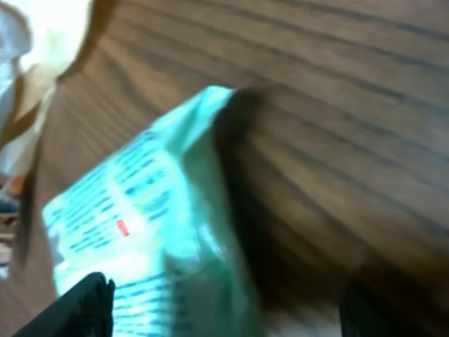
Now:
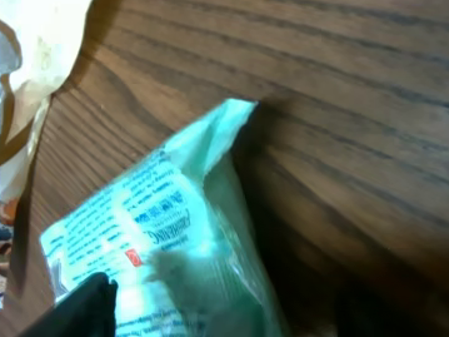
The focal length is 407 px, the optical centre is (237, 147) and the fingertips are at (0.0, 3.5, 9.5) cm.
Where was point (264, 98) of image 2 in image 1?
[244, 86]
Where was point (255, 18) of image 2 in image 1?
[237, 12]
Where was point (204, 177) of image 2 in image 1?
[184, 154]
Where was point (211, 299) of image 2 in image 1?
[186, 262]
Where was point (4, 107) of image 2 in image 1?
[14, 87]
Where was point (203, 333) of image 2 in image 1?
[179, 294]
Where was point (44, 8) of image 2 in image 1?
out of view
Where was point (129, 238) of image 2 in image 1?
[119, 210]
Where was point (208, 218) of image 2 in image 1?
[186, 192]
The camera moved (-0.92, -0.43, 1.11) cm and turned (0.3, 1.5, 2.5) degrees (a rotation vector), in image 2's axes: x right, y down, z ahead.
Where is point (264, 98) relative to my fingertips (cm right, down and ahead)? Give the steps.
Same point in image 1: (244, 86)
Lens distortion: small
Corrected for the turn = (244, 86) rotated by (-0.3, -1.5, -2.5) degrees = (231, 88)
Disparity in x = 231 − 264 = -33 px
Pixels from centre = 231 − 237 = -6 px
Depth = (focal length × move right − pixels from centre × move ahead) ÷ disparity = (407 × (-0.92) − (-6) × 1.11) ÷ (-33) = (-374.44 − (-6.66)) ÷ (-33) = -367.78 ÷ (-33) = 11.1 cm
Right of the camera = (x − centre x) × depth ÷ focal length = (264 − 237) × 11.1 ÷ 407 = 0.7 cm
Down from the camera = (y − centre y) × depth ÷ focal length = (98 − 147) × 11.1 ÷ 407 = -1.3 cm
Offset = (right, down, depth) − fingertips = (0.7, -1.3, 11.1) − (0.0, 3.5, 9.5) = (0.7, -4.8, 1.6) cm
Would closing now pinch that exact spot? no
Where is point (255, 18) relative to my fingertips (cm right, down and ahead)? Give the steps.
Same point in image 1: (237, 12)
Lens distortion: small
Corrected for the turn = (237, 12) rotated by (-0.3, -1.5, -2.5) degrees = (221, 15)
Disparity in x = 221 − 255 = -34 px
Pixels from centre = 221 − 237 = -16 px
Depth = (focal length × move right − pixels from centre × move ahead) ÷ disparity = (407 × (-0.92) − (-16) × 1.11) ÷ (-34) = (-374.44 − (-17.76)) ÷ (-34) = -356.68 ÷ (-34) = 10.5 cm
Right of the camera = (x − centre x) × depth ÷ focal length = (255 − 237) × 10.5 ÷ 407 = 0.5 cm
Down from the camera = (y − centre y) × depth ÷ focal length = (18 − 147) × 10.5 ÷ 407 = -3.3 cm
Offset = (right, down, depth) − fingertips = (0.5, -3.3, 10.5) − (0.0, 3.5, 9.5) = (0.5, -6.8, 1.0) cm
Would closing now pinch that exact spot? no
